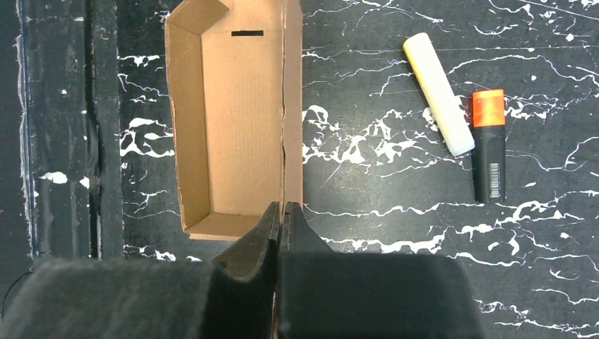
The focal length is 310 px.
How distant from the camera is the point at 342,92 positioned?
0.988 feet

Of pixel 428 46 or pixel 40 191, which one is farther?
pixel 40 191

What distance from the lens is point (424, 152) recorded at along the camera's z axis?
11.77 inches

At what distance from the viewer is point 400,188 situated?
0.302 meters

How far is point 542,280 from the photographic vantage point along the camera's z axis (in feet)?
0.975

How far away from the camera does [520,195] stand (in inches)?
11.62

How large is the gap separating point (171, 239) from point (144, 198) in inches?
2.03

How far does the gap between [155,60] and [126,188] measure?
0.135 meters

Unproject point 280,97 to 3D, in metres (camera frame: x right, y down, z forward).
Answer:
(-0.018, -0.069, 0.281)

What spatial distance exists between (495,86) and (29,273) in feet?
1.694

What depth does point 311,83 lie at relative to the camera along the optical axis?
302mm

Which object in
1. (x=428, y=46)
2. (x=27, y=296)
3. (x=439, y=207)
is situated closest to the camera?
(x=27, y=296)

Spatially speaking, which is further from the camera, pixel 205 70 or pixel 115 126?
pixel 115 126

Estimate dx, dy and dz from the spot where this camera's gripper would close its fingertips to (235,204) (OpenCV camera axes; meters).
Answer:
(-0.056, 0.014, 0.152)

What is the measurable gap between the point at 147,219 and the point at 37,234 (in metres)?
0.125

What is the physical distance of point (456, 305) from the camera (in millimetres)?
30

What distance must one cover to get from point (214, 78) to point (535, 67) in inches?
12.03

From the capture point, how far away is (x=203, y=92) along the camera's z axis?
0.286 metres

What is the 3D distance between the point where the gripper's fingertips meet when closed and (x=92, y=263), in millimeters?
117

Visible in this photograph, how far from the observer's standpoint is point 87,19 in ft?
1.038

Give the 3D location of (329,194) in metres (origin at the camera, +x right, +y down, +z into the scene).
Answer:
(0.029, 0.022, 0.306)

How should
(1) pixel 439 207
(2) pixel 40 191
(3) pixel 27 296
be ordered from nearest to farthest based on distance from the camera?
(3) pixel 27 296 → (1) pixel 439 207 → (2) pixel 40 191

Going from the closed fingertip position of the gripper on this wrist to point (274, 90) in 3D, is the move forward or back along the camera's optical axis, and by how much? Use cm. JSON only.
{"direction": "forward", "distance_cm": 13.1}

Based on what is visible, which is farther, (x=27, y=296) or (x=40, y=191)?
(x=40, y=191)

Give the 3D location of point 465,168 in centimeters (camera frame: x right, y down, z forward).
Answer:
(16.2, -0.4, 29.7)

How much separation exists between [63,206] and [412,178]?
367 mm

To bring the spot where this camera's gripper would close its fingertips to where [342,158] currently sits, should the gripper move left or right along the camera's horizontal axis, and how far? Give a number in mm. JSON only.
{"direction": "right", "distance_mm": 50}
